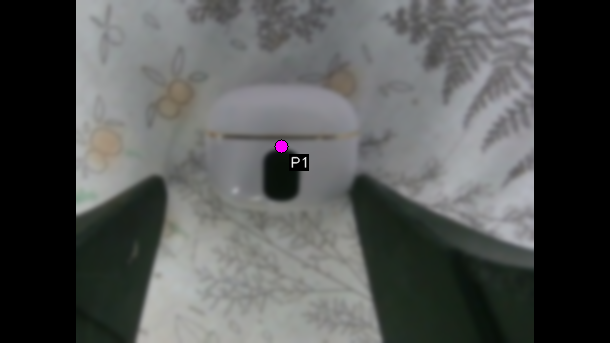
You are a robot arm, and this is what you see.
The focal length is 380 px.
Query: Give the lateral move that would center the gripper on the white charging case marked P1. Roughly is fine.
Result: Measured left/right from the fingertips, the white charging case marked P1 sits 8 mm right.
